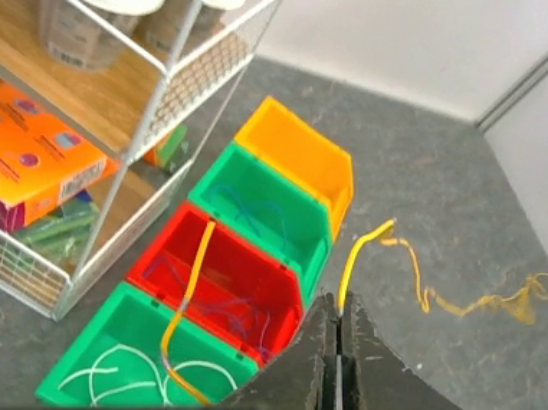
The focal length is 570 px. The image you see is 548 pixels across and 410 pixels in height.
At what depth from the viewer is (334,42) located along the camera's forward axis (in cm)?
100.5

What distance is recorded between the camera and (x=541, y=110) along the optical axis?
1.16 metres

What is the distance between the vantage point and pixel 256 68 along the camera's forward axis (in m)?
0.94

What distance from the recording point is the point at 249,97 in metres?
0.88

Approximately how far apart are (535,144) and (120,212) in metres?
0.91

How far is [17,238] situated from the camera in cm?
49.6

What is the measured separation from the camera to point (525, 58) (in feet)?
3.75

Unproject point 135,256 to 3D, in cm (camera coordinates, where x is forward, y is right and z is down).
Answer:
(62.4, -14.6, 5.6)

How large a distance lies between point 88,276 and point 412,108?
79.3 centimetres

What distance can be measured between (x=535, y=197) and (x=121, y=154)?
100.9cm

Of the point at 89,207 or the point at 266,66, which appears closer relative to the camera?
the point at 89,207

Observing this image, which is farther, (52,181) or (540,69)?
(540,69)

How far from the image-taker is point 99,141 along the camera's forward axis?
1.199 feet

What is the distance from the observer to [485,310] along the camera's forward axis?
0.85 metres

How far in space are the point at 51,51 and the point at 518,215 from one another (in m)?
0.97

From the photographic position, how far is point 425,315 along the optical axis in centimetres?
78.0

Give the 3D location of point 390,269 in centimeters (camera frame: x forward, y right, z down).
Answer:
(80.2, 16.9, 9.4)

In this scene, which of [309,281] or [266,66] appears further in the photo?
[266,66]

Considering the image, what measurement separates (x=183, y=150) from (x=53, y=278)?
28.8cm

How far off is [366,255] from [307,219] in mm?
142

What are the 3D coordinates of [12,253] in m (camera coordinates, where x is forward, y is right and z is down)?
(0.497, -0.216, 0.042)

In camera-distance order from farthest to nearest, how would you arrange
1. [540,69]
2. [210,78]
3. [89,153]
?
[540,69]
[89,153]
[210,78]

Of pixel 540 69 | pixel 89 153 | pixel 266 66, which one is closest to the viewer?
pixel 89 153
